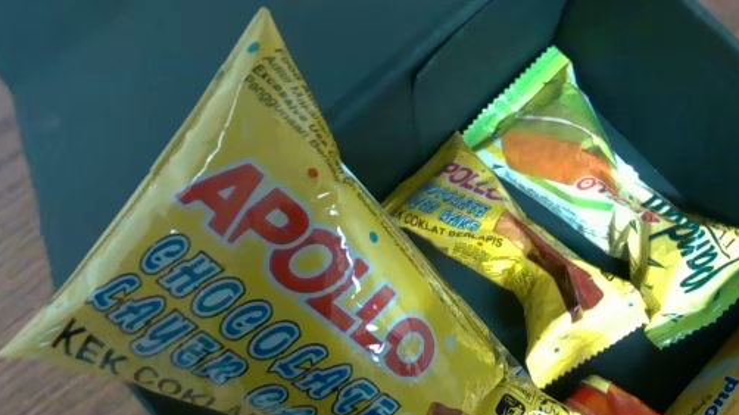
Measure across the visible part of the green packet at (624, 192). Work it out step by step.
Real size ≈ 11.9 cm
Endpoints: (515, 79), (731, 302)
Apparent size = √((731 − 515)² + (302 − 79)²) = 310 px
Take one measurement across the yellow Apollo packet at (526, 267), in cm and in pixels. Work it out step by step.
Real size ≈ 9.7 cm
Endpoints: (432, 158), (598, 351)
Apparent size = √((598 − 432)² + (351 − 158)²) = 255 px
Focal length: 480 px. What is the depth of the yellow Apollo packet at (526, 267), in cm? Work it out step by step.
Depth = focal length × real size ÷ apparent size = 480 × 9.7 ÷ 255 = 18.3 cm
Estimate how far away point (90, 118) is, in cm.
18.8
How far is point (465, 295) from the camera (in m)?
0.206
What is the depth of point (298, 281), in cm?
6.0
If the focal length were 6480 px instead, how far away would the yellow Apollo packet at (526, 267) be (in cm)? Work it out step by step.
Depth = focal length × real size ÷ apparent size = 6480 × 9.7 ÷ 255 = 246.5 cm
